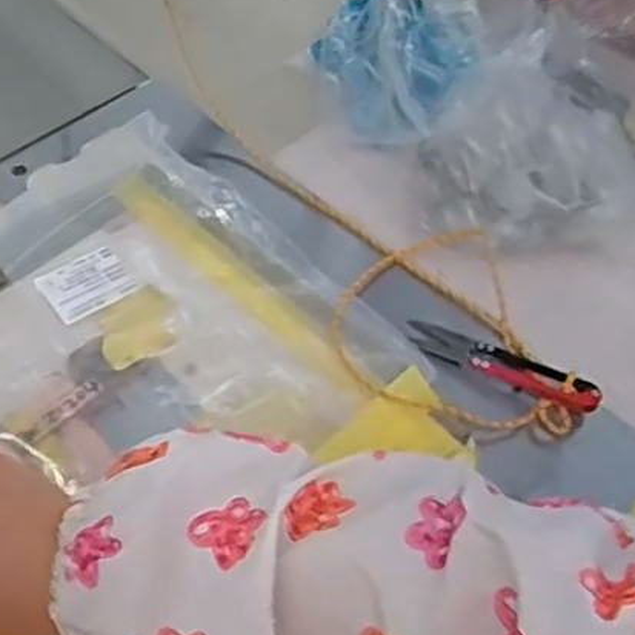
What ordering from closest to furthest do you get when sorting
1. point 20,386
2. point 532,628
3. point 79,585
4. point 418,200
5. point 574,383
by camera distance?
point 532,628
point 79,585
point 20,386
point 574,383
point 418,200

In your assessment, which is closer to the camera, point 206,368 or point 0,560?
point 0,560

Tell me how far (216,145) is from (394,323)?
173 mm

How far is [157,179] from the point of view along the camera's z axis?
567mm

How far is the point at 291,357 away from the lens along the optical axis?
51.0 centimetres

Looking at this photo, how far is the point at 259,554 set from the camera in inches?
13.98

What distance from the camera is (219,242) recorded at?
547 mm

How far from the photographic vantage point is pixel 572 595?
0.312m

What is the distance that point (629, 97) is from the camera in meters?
0.680

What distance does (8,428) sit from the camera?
0.447 metres

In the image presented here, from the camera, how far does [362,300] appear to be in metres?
0.545

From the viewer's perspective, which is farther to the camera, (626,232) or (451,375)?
(626,232)

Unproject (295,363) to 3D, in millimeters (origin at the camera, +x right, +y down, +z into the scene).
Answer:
(-13, 24, 508)

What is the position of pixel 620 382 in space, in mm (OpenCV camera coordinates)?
(168, 33, 554)

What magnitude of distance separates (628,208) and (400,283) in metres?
0.160

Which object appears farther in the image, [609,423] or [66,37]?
[66,37]

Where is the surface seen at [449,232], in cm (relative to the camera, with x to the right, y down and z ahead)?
(8.1, -5.4, 58.1)

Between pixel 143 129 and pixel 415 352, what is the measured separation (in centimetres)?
22.9

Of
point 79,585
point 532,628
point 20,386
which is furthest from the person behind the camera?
point 20,386

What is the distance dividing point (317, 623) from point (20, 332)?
234 millimetres

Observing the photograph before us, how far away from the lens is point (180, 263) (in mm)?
532

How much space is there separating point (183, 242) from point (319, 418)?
0.451ft

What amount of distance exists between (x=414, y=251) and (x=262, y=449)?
0.223 meters
